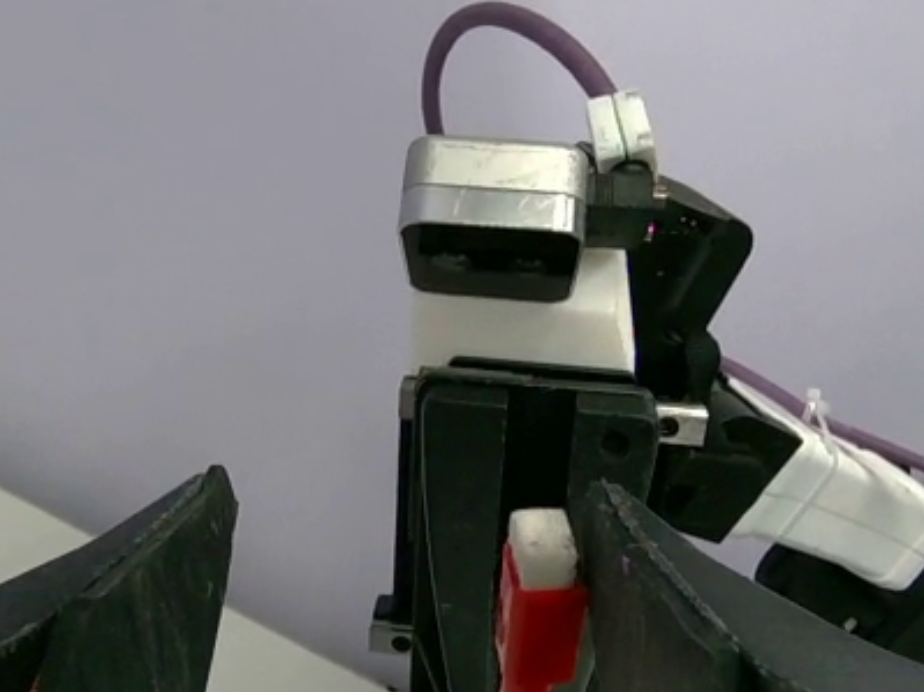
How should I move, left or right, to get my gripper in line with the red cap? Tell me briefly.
Easy: right.

